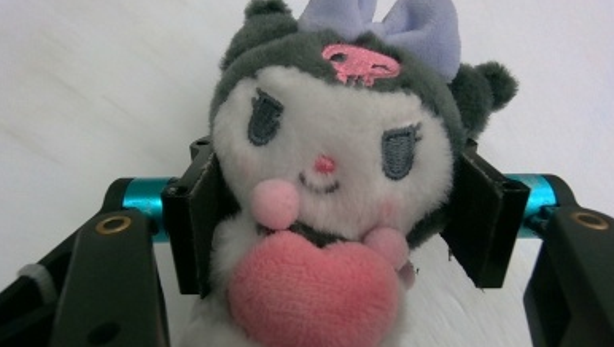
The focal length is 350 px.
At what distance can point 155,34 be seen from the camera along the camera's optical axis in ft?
0.555

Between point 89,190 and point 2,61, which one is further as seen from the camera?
point 2,61

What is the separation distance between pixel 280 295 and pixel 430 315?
81 millimetres

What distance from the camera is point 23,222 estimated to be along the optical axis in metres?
0.121

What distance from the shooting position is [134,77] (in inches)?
6.13

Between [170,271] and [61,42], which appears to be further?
[61,42]

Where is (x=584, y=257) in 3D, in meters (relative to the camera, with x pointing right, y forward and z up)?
(0.049, 0.061, -0.015)

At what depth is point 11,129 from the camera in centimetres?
13.7

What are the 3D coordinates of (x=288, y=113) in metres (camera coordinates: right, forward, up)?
(-0.004, 0.078, 0.013)

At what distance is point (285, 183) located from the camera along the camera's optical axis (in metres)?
0.077

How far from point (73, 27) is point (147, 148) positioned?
3.22 inches

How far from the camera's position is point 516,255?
0.136 meters

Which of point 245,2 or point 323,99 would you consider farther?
point 245,2

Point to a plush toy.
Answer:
[334,175]

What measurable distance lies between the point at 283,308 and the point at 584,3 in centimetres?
27.0

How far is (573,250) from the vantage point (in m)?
0.063

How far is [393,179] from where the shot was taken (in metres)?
0.079

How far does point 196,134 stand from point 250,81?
7.2cm
